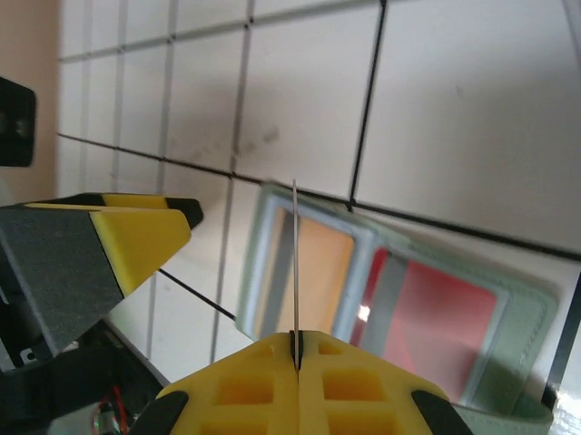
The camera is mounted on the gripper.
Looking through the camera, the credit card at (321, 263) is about 19.4 cm away.
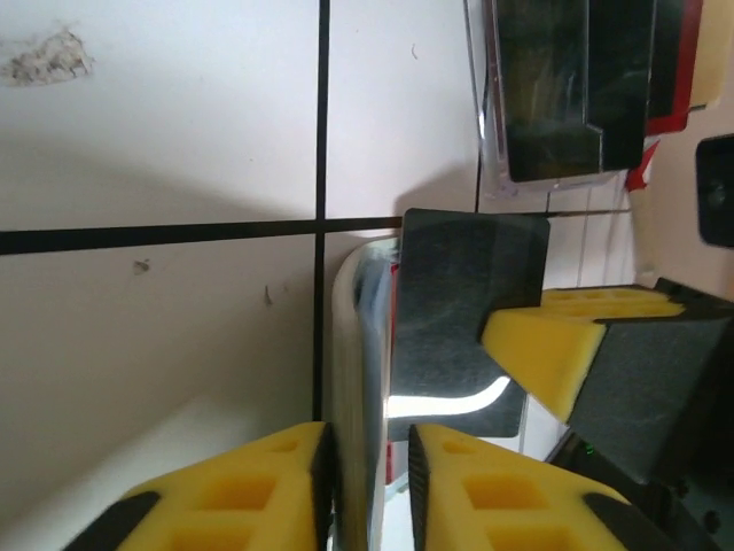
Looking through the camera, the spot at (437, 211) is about 15.7 cm away.
